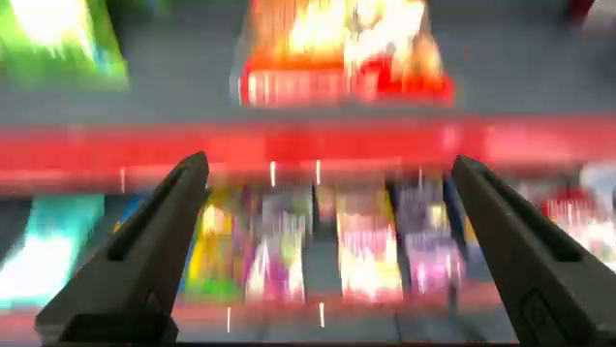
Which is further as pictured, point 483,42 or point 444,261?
point 444,261

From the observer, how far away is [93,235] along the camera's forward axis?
62.7 cm

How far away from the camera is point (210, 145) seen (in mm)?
243

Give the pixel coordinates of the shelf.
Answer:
(309, 149)

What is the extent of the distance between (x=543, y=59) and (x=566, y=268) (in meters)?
0.320

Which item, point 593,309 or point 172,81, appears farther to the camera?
point 172,81

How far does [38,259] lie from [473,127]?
2.366 feet

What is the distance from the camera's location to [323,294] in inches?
22.17

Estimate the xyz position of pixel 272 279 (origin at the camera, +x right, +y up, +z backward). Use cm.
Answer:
(-6.1, -18.6, -55.8)

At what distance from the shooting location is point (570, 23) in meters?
0.362

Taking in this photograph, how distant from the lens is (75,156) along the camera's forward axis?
0.241 metres

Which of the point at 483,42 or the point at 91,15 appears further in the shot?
the point at 483,42

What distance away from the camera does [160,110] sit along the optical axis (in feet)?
0.818

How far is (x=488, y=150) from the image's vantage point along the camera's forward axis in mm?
254

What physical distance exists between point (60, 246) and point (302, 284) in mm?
454

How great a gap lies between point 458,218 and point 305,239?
0.309 metres

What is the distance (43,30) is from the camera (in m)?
0.259

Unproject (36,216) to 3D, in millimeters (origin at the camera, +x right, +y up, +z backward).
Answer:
(-528, -84, -625)
